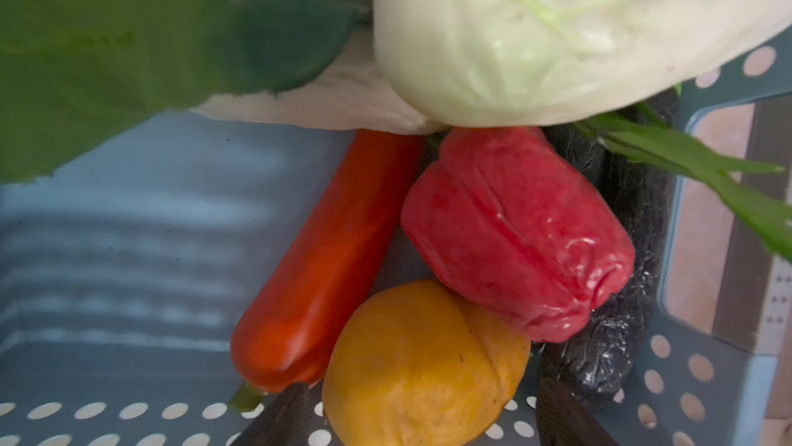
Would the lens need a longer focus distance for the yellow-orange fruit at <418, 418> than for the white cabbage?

Yes

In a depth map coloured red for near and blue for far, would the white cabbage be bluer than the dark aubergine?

No

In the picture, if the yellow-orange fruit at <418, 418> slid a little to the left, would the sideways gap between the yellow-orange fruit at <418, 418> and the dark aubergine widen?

Yes

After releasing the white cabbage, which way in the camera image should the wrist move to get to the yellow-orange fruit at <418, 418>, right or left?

Left

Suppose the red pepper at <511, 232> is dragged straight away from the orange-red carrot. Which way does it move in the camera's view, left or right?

Right

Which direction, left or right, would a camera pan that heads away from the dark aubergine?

Left

